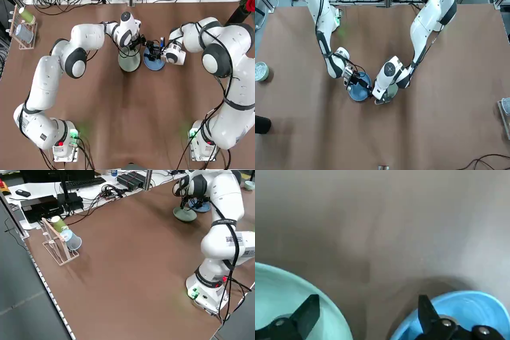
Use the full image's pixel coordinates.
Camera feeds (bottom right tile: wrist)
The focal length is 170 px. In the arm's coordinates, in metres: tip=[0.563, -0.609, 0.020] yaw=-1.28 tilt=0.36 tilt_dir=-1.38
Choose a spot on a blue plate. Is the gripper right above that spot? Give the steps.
Blue plate: pixel (465, 310)
Spot straight below the gripper: (365, 290)
Error right in the picture ≈ 0.118 m
Error up in the picture ≈ -0.038 m
Picture right, in the arm's axes = (cos(yaw), sin(yaw)) = (cos(-1.28), sin(-1.28)) = (0.287, -0.958)
Picture up, in the arm's axes = (-sin(yaw), cos(yaw)) = (0.958, 0.287)
Move = error right · picture right + error up · picture up = 0.118 · (0.287, -0.958) + (-0.038) · (0.958, 0.287) = (-0.003, -0.124) m
Goal = tip + move = (0.563, -0.609) + (-0.003, -0.124) = (0.560, -0.733) m
Distance to move = √((-0.003)² + (-0.124)²) = 0.124 m
Lined up (within 0.02 m)? 0.124 ≥ 0.02, so no
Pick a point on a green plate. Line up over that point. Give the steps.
Green plate: pixel (278, 291)
Spot straight below the gripper: (365, 290)
Error right in the picture ≈ -0.076 m
Error up in the picture ≈ 0.011 m
Picture right, in the arm's axes = (cos(yaw), sin(yaw)) = (cos(-1.28), sin(-1.28)) = (0.287, -0.958)
Picture up, in the arm's axes = (-sin(yaw), cos(yaw)) = (0.958, 0.287)
Move = error right · picture right + error up · picture up = -0.076 · (0.287, -0.958) + 0.011 · (0.958, 0.287) = (-0.011, 0.076) m
Goal = tip + move = (0.563, -0.609) + (-0.011, 0.076) = (0.552, -0.533) m
Distance to move = √((-0.011)² + 0.076²) = 0.077 m
Lined up to begin with (within 0.02 m)? 0.077 ≥ 0.02, so no
